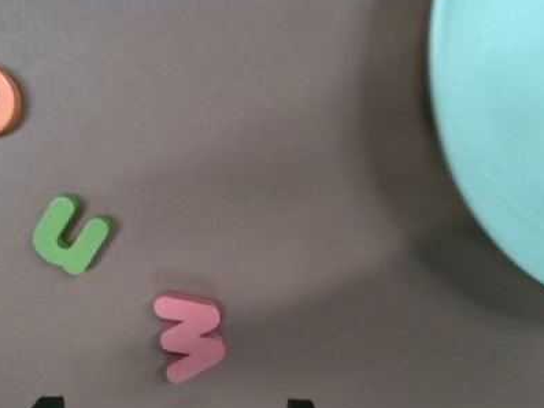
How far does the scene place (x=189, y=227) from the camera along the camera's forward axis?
0.200 metres

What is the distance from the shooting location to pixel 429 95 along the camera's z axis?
20.5cm

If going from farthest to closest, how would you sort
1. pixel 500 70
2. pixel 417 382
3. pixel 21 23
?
1. pixel 417 382
2. pixel 500 70
3. pixel 21 23

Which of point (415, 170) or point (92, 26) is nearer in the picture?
point (92, 26)

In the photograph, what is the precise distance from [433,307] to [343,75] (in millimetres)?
99

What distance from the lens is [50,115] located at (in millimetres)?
186

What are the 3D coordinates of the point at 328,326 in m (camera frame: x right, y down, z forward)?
(0.022, 0.049, 0.215)

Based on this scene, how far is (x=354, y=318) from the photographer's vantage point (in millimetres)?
216

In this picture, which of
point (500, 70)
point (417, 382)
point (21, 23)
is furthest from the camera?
point (417, 382)

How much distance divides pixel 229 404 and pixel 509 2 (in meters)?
0.183

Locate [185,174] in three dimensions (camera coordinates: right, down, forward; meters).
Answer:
(-0.032, -0.011, 0.196)

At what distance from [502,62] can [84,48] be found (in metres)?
0.148

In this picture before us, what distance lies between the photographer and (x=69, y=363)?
0.201 m

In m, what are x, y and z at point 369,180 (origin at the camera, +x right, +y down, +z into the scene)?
(0.036, -0.009, 0.207)

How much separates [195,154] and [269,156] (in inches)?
1.08

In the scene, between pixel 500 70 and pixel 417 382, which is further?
pixel 417 382

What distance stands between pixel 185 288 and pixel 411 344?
0.313ft

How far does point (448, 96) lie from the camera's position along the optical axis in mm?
186

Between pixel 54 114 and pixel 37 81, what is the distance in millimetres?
13

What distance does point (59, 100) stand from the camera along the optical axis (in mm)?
185

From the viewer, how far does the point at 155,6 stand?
0.610ft

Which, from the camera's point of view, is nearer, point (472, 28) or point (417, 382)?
point (472, 28)

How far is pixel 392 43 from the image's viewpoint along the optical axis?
7.88 inches
